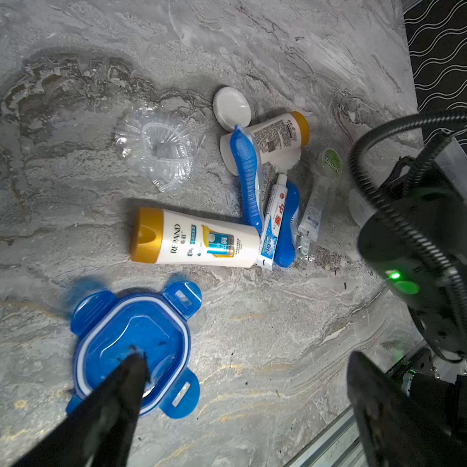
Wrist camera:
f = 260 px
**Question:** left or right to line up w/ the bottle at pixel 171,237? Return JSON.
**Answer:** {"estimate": "left"}

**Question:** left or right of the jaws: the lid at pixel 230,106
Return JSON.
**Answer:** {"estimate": "left"}

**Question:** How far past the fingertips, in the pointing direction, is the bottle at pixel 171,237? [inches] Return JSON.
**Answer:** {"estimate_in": 5}

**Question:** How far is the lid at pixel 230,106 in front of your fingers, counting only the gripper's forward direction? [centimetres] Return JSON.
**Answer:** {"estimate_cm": 24}

